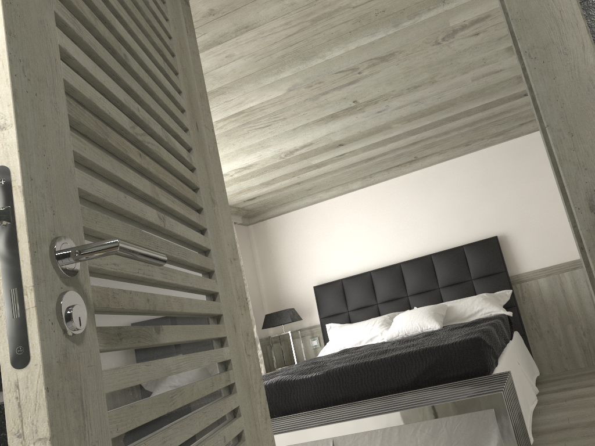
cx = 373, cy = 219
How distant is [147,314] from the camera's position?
103cm

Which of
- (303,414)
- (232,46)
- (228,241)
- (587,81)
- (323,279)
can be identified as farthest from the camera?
(323,279)

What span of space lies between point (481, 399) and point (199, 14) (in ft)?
8.01

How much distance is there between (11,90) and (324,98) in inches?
134

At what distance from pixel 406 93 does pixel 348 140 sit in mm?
964

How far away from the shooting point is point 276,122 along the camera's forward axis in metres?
4.23

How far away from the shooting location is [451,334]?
12.6 ft

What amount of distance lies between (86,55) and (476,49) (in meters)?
3.29

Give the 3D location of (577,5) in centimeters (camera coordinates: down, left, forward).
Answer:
(-50, -47, 118)

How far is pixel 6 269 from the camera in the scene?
25.7 inches

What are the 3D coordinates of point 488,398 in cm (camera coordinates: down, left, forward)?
(87, -55, 245)

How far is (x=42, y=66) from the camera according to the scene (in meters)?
0.80

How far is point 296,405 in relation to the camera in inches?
136

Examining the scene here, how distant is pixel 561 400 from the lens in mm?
4314

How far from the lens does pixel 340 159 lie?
18.3ft

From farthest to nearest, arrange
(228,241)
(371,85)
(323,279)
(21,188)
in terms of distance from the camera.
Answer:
1. (323,279)
2. (371,85)
3. (228,241)
4. (21,188)

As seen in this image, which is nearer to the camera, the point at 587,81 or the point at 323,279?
the point at 587,81

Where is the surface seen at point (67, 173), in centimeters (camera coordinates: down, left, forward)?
(-7, 48, 80)

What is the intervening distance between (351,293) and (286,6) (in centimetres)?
413

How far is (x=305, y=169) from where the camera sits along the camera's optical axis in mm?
5607

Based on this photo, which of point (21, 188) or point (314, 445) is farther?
point (314, 445)

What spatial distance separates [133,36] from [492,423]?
2731mm

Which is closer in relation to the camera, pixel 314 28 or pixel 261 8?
pixel 261 8
